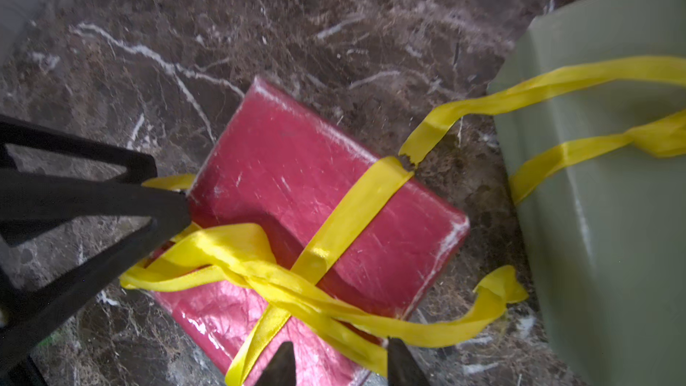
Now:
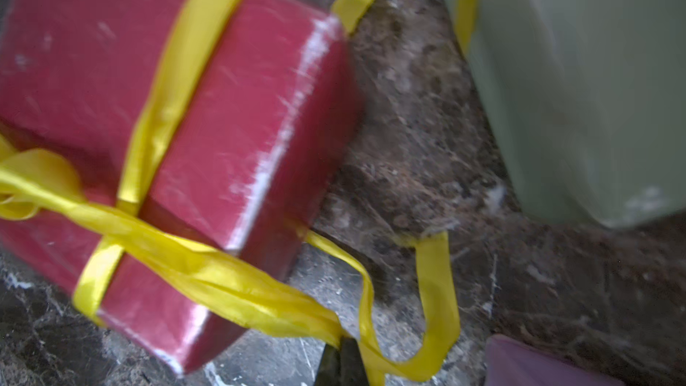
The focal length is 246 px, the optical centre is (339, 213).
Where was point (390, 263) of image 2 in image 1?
[428, 360]
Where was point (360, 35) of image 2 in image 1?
[427, 164]
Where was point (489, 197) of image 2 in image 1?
[521, 323]
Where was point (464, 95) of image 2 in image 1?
[509, 233]
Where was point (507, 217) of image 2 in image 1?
[534, 344]
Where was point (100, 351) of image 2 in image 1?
[164, 374]
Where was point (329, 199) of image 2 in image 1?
hidden
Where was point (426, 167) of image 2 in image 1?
[469, 285]
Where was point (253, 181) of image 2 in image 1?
moved
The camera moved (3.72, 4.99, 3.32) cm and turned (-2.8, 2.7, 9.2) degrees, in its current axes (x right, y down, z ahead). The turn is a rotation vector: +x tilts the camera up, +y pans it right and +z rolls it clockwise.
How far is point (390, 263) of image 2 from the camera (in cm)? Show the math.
Match in image 1: (428, 360)
Lens distortion: small, but non-square pixels can throw off triangulation
Depth: about 15.0 cm
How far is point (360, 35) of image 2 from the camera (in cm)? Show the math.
Match in image 1: (427, 164)
Lens distortion: small, but non-square pixels can throw off triangulation
Depth: about 15.3 cm
